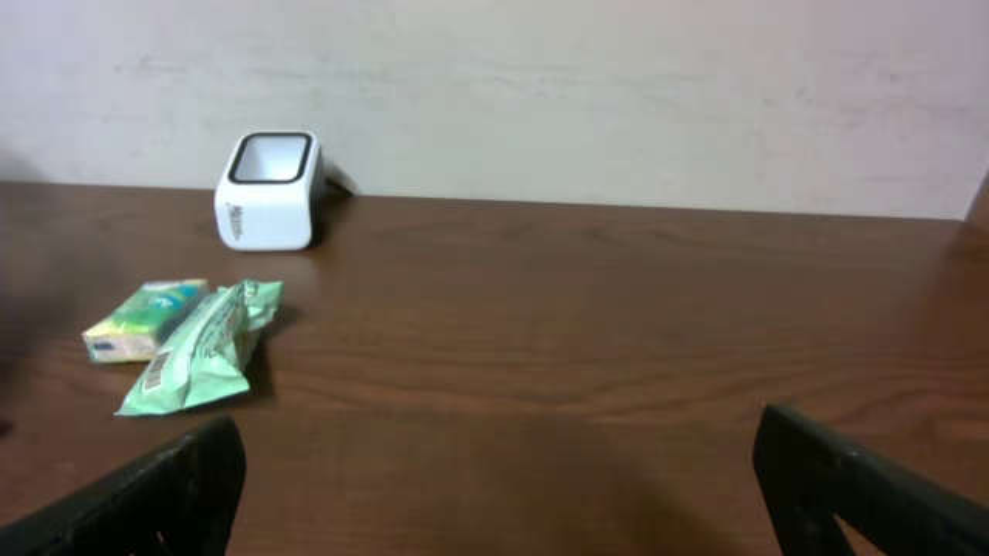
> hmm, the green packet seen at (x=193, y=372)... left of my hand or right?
left
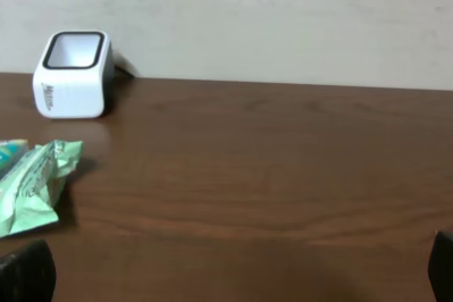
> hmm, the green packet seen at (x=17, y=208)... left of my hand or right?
left
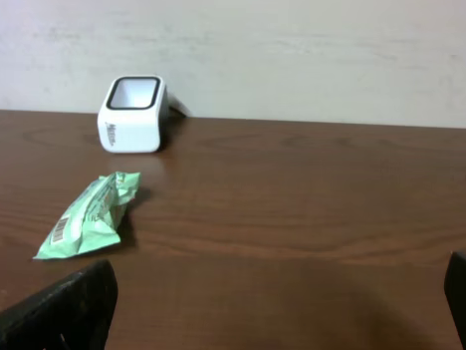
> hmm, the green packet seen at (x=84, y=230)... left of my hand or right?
left
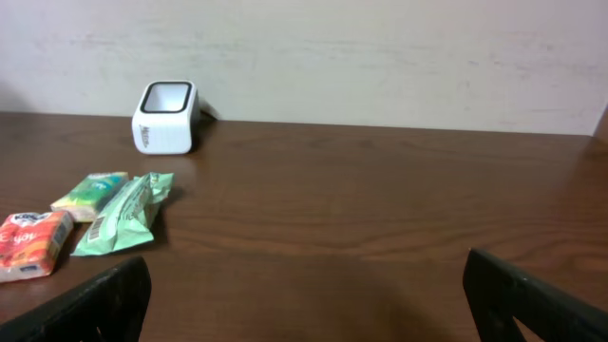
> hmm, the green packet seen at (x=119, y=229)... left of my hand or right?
left
